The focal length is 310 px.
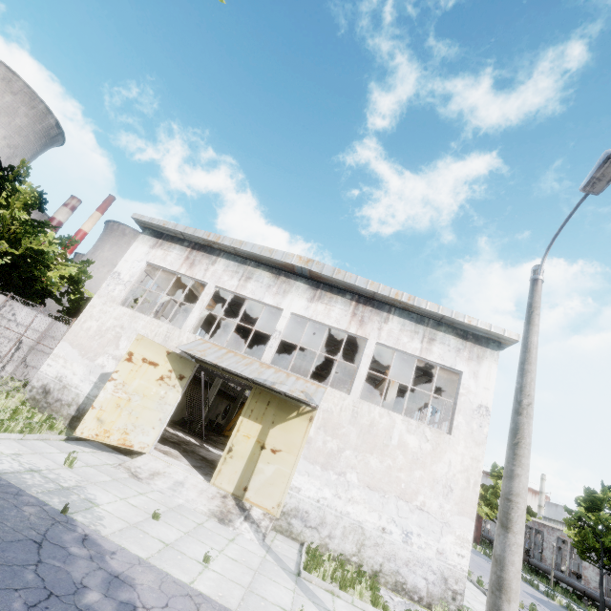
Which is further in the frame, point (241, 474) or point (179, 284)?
point (179, 284)

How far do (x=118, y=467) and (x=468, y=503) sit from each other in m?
12.2

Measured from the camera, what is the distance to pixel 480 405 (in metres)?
12.2

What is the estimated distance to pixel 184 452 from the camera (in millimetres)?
15328

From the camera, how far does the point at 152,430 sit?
1211cm

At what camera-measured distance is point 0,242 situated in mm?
13898

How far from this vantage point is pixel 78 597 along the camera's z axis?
446cm

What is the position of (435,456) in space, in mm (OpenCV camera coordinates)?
(4922, 5715, 11539)

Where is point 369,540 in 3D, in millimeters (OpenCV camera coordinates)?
(2228, 8136, 10562)

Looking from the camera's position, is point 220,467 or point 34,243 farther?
point 34,243

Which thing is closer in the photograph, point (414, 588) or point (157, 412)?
point (414, 588)

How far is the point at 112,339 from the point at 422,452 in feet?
46.6

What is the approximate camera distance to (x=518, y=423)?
20.0 feet

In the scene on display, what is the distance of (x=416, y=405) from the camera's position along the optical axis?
22219mm

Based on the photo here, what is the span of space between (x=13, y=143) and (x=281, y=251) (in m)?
83.8

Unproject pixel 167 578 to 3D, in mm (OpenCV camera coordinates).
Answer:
(-2596, 5130, 5750)

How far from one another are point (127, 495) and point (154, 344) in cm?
530

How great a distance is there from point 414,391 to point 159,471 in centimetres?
1908

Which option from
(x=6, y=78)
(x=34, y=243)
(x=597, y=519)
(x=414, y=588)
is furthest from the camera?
(x=6, y=78)

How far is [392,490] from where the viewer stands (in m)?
11.2

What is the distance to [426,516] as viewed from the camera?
10.8 meters

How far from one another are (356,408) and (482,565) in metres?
21.8

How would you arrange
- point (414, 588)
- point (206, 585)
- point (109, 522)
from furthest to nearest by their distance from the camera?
point (414, 588), point (109, 522), point (206, 585)
